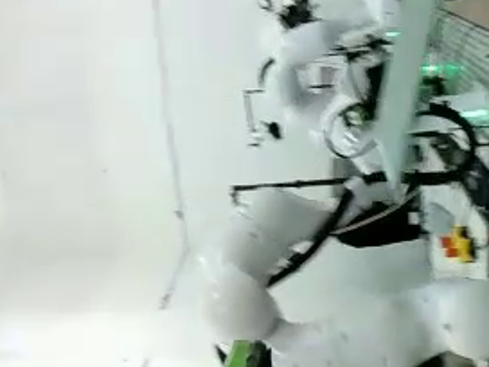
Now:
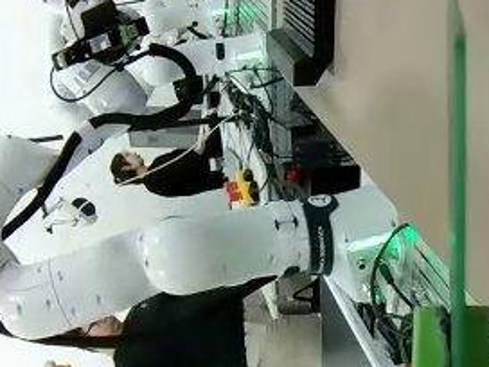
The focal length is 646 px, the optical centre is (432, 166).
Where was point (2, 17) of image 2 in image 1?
[185, 65]
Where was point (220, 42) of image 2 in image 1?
[444, 99]
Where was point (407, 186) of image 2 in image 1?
out of view
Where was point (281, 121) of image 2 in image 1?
out of view
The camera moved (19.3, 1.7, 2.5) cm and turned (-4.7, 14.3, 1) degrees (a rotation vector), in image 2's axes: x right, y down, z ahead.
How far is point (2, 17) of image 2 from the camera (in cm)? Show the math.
Same point in image 1: (185, 65)
Lens distortion: too large to triangulate
Estimated depth ~ 419.0 cm
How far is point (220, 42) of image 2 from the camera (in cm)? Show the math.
Same point in image 1: (444, 99)
Lens distortion: too large to triangulate
Estimated depth ~ 191.8 cm
